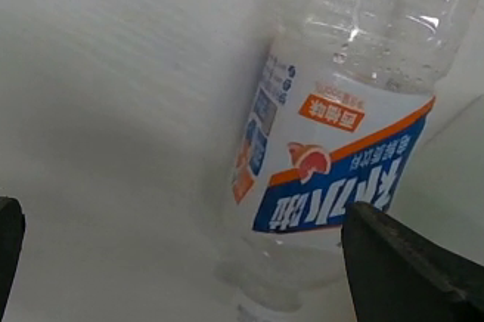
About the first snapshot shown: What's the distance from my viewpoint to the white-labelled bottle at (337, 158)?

Roughly 22.1 cm

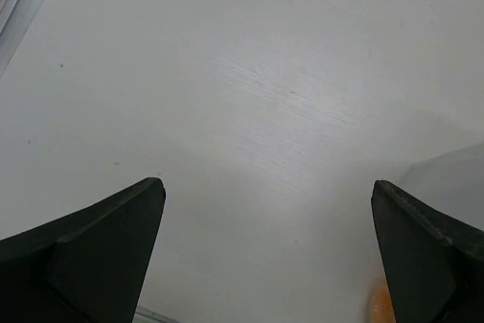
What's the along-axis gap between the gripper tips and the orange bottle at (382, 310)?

Roughly 4.2 cm

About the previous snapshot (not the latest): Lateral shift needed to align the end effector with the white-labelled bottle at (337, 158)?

Right 5.7 cm

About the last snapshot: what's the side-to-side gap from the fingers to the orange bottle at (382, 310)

Right 12.1 cm

